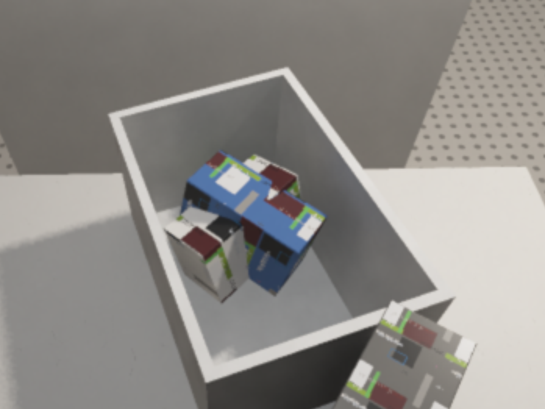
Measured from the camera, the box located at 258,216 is 48.5 cm away.
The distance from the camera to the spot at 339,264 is 58.1 cm.
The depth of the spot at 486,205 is 70.8 cm.
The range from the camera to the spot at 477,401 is 54.5 cm.
